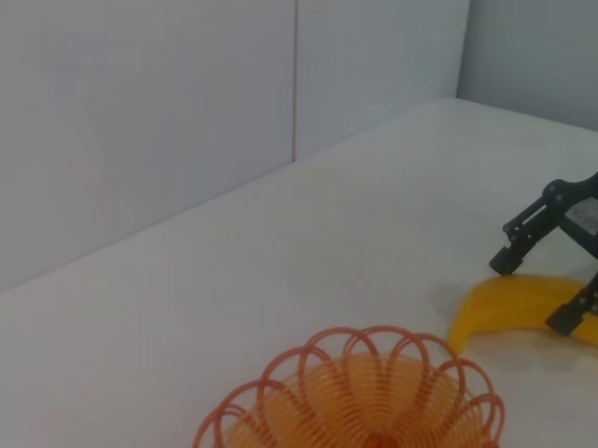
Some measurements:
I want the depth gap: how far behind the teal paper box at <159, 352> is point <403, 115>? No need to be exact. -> I can't see the teal paper box here.
Need depth of point <11, 231> from the camera. No need to be exact. -> approx. 0.48 metres
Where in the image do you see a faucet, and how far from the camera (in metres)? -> This photo doesn't show any faucet.
I need the actual distance from the banana at <503, 306> to point <400, 305>, not the on-screen one. No need to be exact. -> approx. 0.08 metres
Between point <456, 306> and point <573, 131>, how much farther out is the latter? No need to be exact. -> approx. 0.34 metres
Where in the image do you see a pale wall, and how far from the camera (in metres)? -> <185, 90>, 0.56 metres
